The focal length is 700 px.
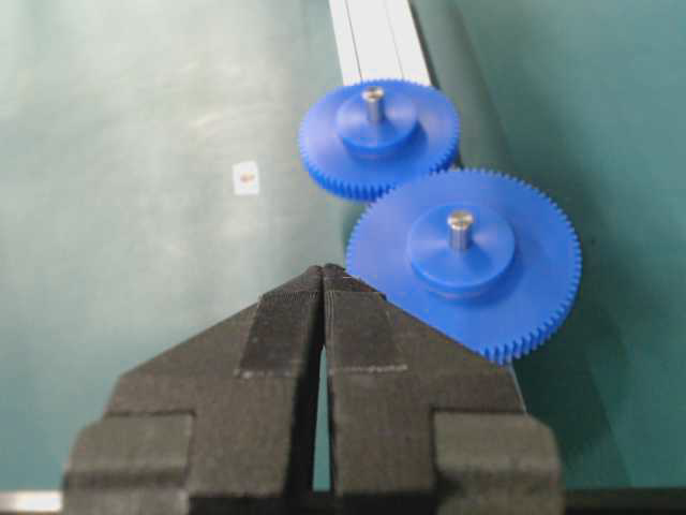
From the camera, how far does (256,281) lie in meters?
0.430

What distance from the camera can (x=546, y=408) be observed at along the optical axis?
358 mm

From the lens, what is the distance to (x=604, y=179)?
0.437 m

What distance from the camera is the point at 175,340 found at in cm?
41.5

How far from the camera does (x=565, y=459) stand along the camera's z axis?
1.120ft

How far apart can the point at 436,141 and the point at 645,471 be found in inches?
8.18

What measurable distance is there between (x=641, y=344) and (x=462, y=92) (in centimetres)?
22.2

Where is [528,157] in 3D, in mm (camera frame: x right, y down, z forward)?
(124, -72, 456)

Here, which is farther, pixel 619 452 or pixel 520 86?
pixel 520 86

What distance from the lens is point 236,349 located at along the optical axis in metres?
0.105

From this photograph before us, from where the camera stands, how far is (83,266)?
1.497 feet

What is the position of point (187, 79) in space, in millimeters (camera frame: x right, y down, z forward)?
(-120, -148, 552)

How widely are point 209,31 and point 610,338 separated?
406mm

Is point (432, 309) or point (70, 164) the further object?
point (70, 164)

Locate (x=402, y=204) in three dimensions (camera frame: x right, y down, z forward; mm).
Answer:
(35, -35, 384)

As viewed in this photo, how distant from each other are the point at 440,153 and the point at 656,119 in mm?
165

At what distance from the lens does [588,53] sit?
50.5 centimetres

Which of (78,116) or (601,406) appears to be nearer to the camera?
(601,406)

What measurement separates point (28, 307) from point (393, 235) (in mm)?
241

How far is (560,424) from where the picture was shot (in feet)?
1.155

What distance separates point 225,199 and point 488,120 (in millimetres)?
188
